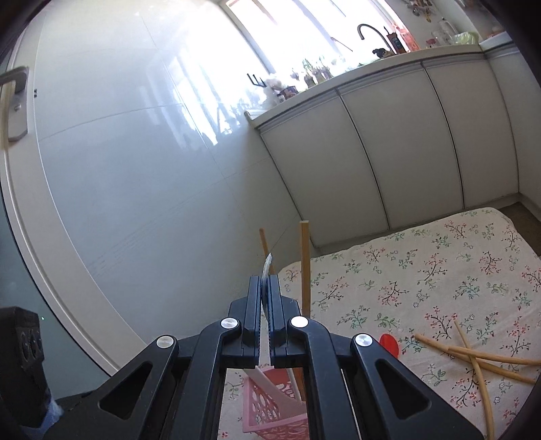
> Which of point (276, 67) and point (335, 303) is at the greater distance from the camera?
That's point (276, 67).
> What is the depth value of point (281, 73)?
Point (281, 73) sits about 1188mm away.
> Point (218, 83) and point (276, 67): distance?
Just about 819mm.
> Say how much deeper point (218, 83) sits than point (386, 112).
Something like 133mm.
